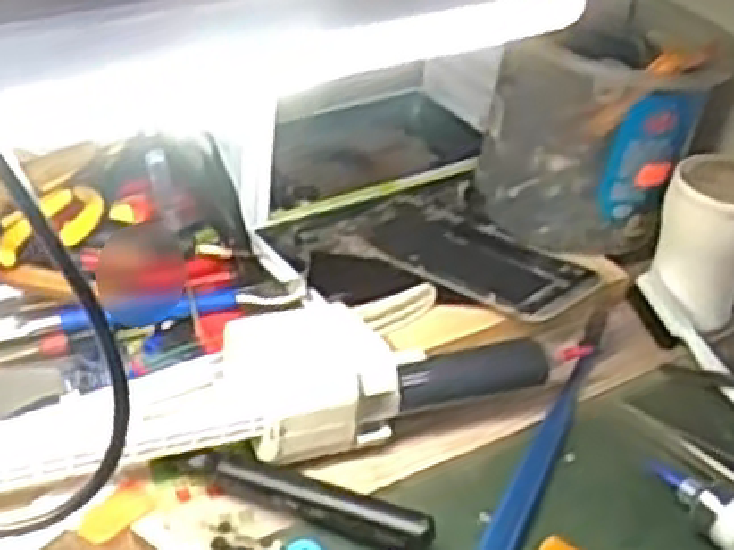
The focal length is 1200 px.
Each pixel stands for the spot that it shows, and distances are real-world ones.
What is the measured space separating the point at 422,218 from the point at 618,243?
0.381 feet

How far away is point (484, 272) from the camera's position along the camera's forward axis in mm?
702

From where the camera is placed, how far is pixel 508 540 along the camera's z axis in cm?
50.9

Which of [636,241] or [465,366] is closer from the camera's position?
[465,366]

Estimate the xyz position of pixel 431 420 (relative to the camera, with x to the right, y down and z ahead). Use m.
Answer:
(0.030, 0.068, 0.564)

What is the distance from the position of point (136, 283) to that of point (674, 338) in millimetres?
285

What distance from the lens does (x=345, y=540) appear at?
0.498 meters

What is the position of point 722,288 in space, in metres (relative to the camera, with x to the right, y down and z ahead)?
(0.187, 0.008, 0.651)

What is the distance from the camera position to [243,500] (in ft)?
1.690

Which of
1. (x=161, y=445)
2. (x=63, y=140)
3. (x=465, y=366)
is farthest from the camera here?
(x=63, y=140)

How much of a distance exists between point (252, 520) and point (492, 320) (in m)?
0.182

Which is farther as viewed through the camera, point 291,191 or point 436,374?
point 291,191

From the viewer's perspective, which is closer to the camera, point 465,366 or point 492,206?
point 465,366

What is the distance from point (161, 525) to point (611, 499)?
200 millimetres

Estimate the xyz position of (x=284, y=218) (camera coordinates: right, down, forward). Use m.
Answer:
(-0.048, -0.033, 0.708)

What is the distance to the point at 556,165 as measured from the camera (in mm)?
661

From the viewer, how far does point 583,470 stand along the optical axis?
1.835ft

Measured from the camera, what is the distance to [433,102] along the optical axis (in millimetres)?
828

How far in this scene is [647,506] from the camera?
53.8 cm

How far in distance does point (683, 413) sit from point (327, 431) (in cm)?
18.9

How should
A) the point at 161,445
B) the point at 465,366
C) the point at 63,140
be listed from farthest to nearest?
the point at 63,140 > the point at 465,366 > the point at 161,445

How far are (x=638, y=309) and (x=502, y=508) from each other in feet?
0.582

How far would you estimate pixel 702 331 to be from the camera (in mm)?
658
